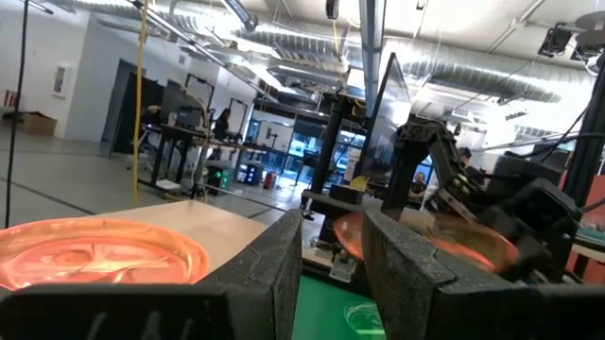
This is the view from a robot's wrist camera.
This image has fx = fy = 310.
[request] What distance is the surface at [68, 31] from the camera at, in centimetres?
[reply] It's about 531.7 centimetres away.
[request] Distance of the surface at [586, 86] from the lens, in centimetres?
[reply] It's roughly 368.3 centimetres from the lens.
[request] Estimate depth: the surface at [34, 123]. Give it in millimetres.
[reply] It's roughly 5174 millimetres from the lens.
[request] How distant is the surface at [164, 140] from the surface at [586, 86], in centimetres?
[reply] Around 524.6 centimetres, point to point.
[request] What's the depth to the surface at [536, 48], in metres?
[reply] About 3.577 metres from the camera.
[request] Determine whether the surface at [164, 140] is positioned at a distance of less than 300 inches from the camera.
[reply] yes
